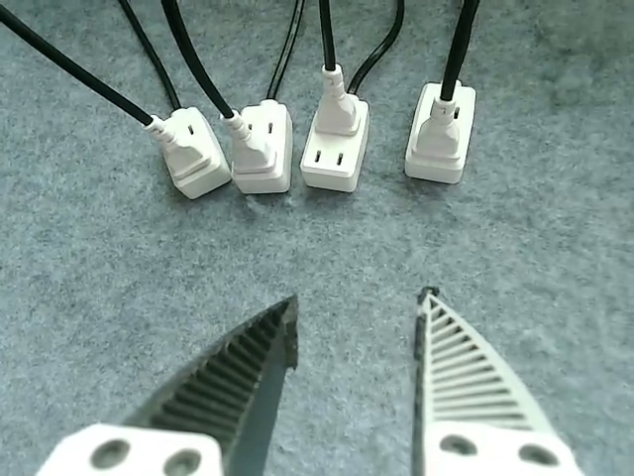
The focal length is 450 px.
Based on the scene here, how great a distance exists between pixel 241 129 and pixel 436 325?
14.0 cm

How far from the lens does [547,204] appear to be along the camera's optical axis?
0.737 feet

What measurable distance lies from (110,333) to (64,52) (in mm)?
214

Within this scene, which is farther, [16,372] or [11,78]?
[11,78]

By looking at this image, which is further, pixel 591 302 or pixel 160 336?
pixel 160 336

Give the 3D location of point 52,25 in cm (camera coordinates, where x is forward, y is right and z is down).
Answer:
(33.9, -20.1, -16.1)

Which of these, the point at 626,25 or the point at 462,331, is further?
the point at 626,25

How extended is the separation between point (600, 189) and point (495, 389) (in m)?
0.176

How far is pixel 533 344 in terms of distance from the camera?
207 millimetres

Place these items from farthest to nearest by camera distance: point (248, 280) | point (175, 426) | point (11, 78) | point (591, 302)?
point (11, 78)
point (248, 280)
point (591, 302)
point (175, 426)

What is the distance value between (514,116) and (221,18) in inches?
7.93

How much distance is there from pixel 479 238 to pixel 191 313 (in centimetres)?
15.8

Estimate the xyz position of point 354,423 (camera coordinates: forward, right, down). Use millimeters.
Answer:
(211, 18, 88)

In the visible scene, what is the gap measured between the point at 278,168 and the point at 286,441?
5.39 inches

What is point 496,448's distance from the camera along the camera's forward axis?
0.073 m

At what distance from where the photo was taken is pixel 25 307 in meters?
0.266

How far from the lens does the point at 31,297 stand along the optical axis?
0.879 feet

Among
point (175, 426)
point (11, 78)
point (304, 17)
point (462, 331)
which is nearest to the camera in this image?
point (175, 426)

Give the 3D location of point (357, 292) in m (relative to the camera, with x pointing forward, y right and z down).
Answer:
(0.230, 0.021, 0.028)

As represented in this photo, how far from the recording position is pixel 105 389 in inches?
9.51

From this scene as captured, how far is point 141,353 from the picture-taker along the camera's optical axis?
9.59 inches

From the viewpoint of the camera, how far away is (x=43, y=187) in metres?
0.292

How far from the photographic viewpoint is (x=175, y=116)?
0.871 feet
